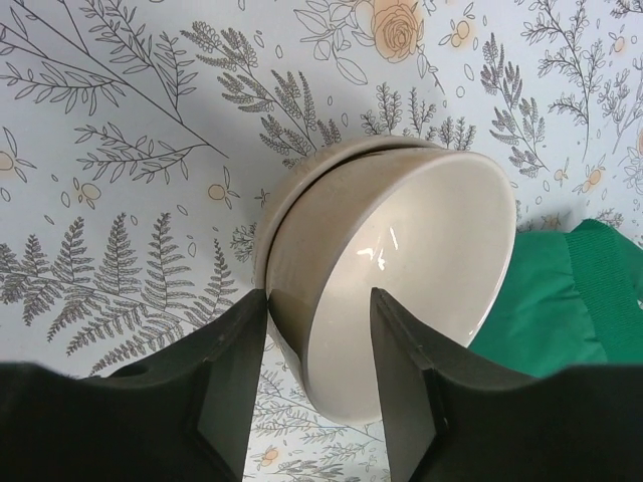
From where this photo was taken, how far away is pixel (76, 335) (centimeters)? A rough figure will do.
Roughly 20 cm from the viewpoint.

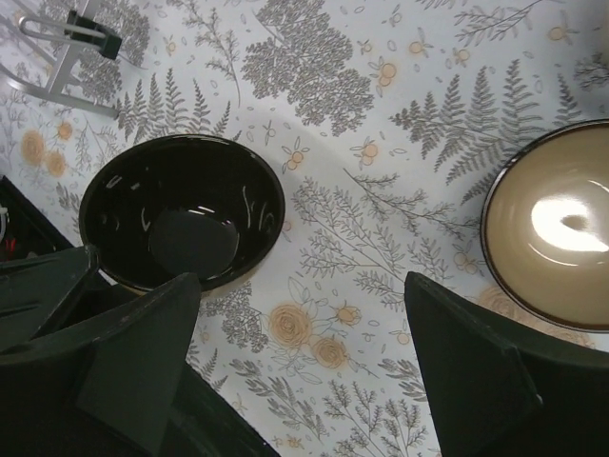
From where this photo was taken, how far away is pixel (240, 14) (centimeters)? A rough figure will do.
Roughly 31 cm from the viewpoint.

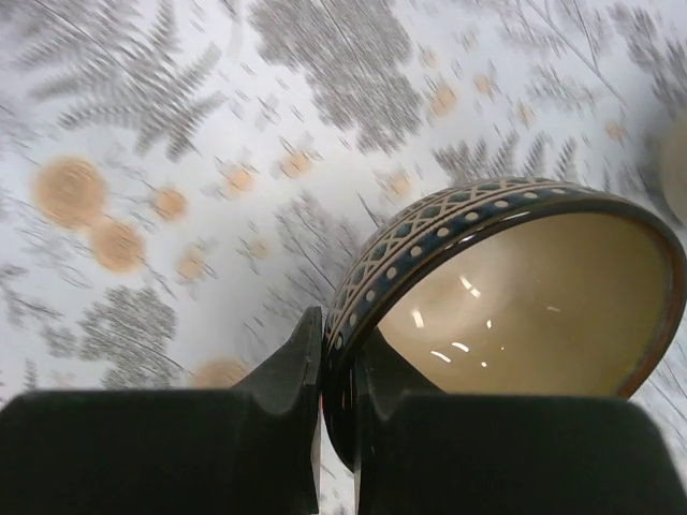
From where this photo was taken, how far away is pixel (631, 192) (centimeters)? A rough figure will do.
Roughly 26 cm from the viewpoint.

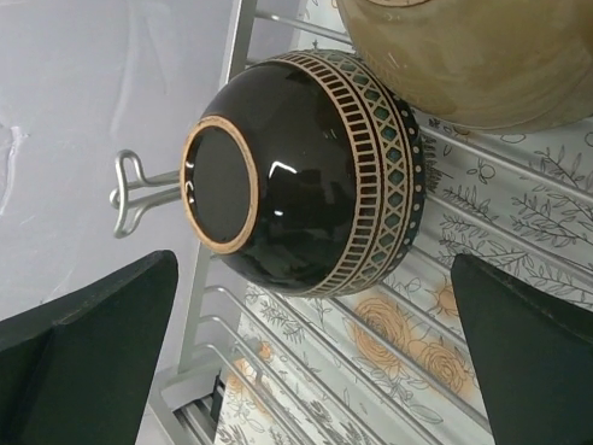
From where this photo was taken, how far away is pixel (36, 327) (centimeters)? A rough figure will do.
Roughly 9 cm from the viewpoint.

